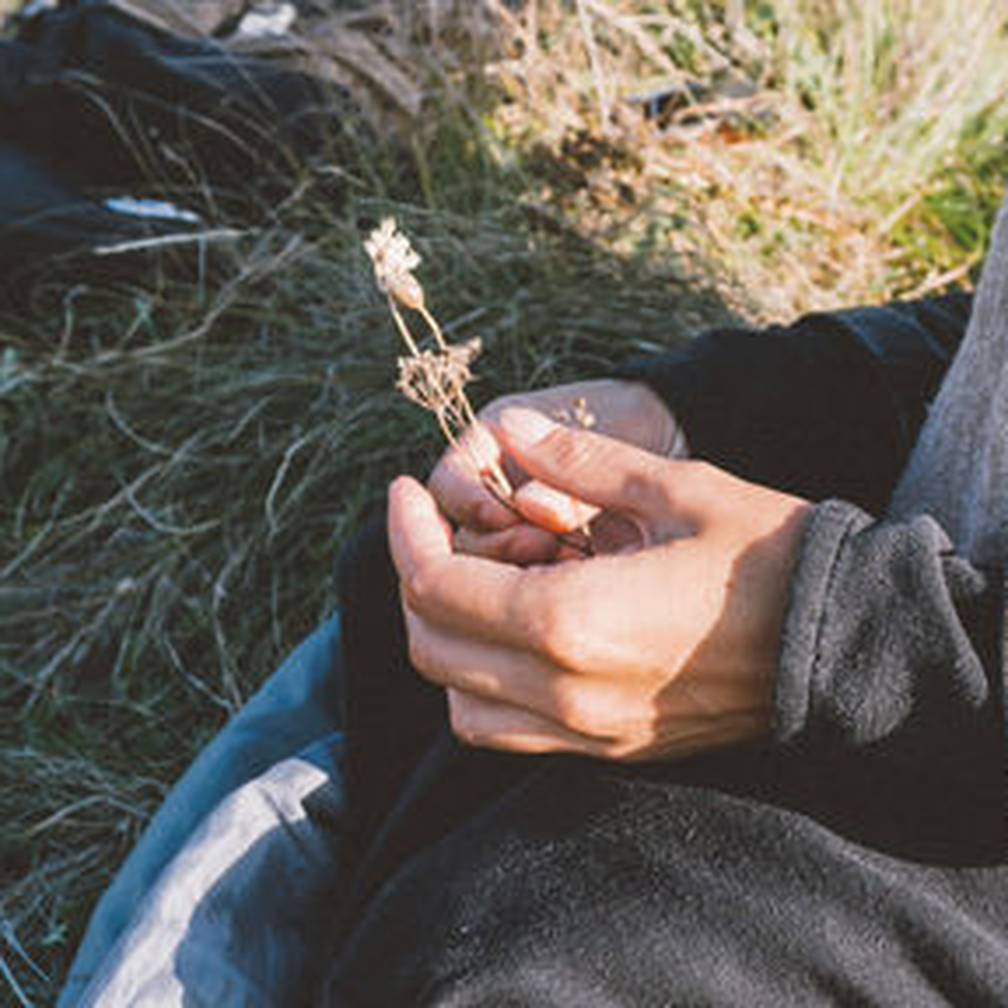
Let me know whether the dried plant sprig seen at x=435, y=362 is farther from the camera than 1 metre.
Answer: no
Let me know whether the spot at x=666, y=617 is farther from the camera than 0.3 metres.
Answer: yes
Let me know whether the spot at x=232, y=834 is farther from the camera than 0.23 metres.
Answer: yes
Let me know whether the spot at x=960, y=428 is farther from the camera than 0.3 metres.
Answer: yes
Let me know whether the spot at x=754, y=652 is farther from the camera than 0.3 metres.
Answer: yes
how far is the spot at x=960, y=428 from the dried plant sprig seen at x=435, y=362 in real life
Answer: Approximately 215 millimetres.
